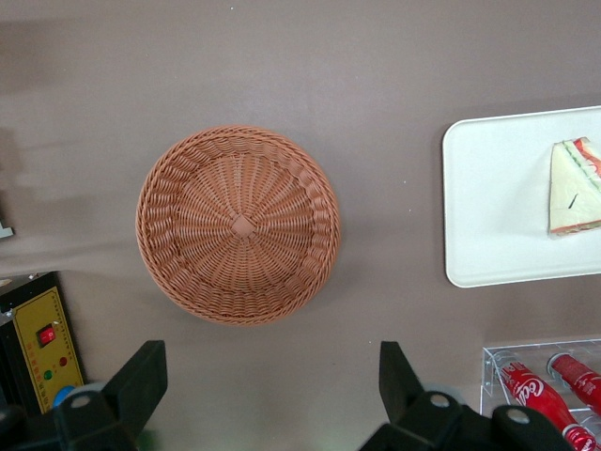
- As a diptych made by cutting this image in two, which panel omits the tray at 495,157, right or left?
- left
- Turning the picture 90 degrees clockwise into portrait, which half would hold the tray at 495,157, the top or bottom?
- bottom
